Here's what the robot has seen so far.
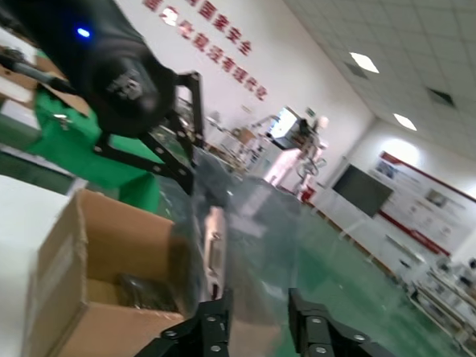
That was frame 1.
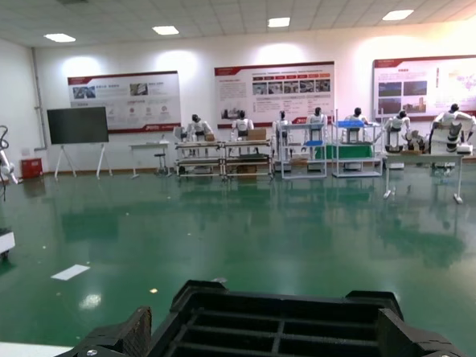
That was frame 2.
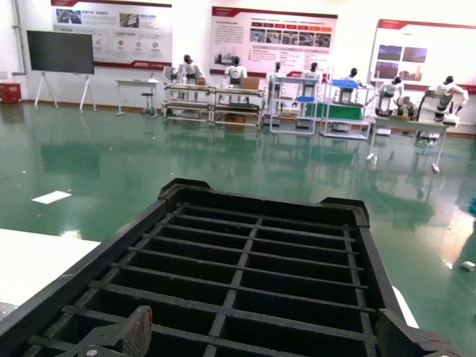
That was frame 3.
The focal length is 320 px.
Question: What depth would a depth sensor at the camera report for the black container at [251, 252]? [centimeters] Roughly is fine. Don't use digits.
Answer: forty-two centimetres

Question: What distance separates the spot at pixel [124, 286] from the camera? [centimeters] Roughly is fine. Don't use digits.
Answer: thirty-seven centimetres

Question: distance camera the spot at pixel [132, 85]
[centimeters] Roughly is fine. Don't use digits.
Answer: six hundred sixty-eight centimetres

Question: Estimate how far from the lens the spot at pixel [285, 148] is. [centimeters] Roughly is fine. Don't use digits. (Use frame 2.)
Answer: six hundred fifty-three centimetres

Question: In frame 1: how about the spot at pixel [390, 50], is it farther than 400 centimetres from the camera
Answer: yep

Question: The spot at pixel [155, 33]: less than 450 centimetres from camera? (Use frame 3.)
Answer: nope

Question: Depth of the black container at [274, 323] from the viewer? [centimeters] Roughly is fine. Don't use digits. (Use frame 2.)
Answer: forty-seven centimetres

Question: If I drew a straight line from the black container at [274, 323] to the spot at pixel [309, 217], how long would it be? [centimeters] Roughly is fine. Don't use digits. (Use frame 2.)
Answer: three hundred forty-six centimetres

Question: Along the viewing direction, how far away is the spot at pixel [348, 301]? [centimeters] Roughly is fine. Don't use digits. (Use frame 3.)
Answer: thirty-five centimetres

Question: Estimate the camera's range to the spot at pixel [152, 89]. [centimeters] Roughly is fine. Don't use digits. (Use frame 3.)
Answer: six hundred sixty-four centimetres

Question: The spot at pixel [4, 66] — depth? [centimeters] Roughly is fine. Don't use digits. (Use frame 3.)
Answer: six hundred sixty-nine centimetres

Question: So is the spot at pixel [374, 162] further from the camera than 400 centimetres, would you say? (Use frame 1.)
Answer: yep

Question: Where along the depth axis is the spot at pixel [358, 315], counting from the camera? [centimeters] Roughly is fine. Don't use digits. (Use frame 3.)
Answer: thirty-one centimetres

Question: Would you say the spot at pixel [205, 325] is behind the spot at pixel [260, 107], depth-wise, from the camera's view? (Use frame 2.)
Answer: nope

